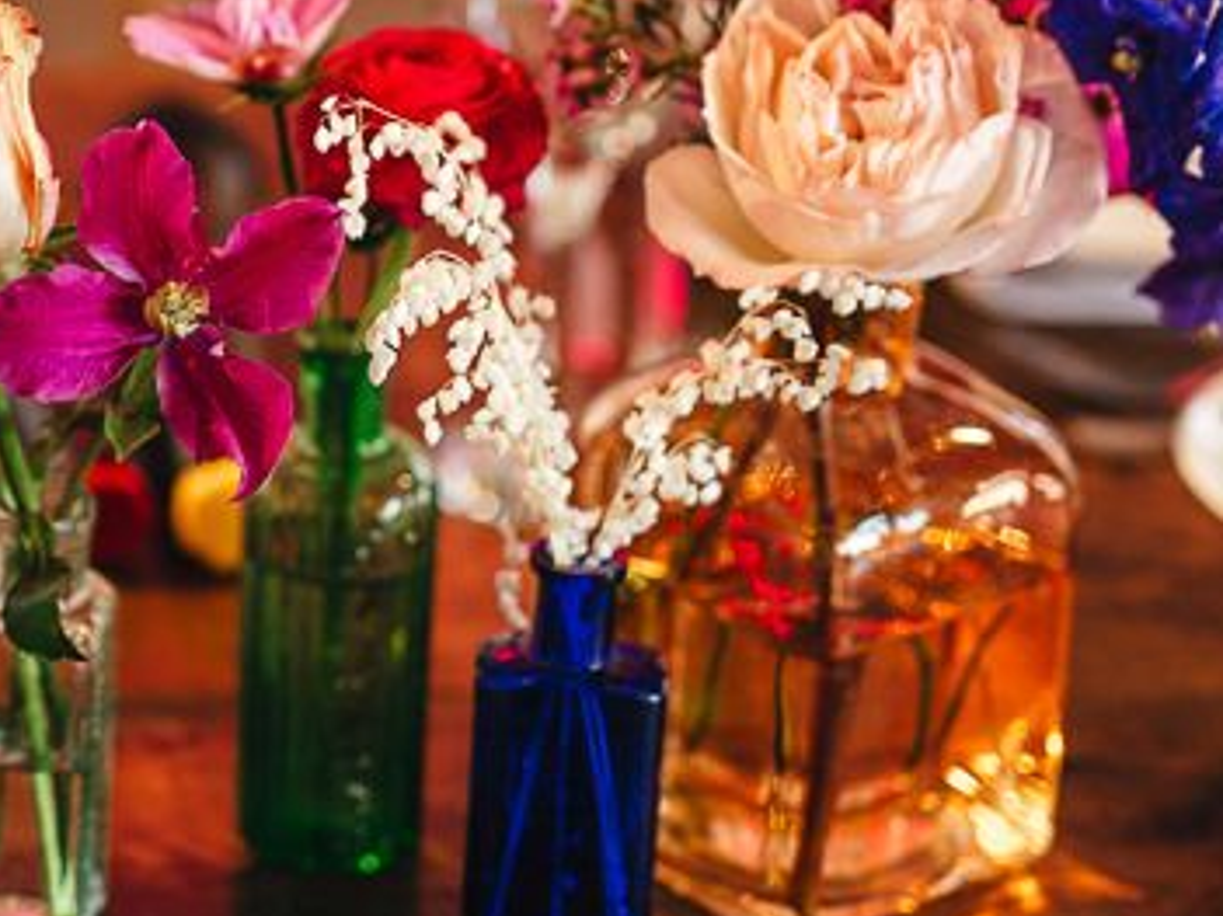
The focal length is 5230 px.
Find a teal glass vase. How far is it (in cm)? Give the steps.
Position in the image: (336, 628)
Edges: (329, 865), (350, 343)
Size in the image = sqrt((350 - 329)**2 + (865 - 343)**2) = 522 px
Physical size ~ 12.3 cm
Distance = focal length * physical size / size in the image = 5230 * 12.3 / 522 = 123.2 cm
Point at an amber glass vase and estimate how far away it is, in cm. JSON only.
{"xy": [862, 649], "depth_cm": 120.5}
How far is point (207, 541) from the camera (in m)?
1.389
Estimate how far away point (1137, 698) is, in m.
1.341
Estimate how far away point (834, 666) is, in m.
1.202
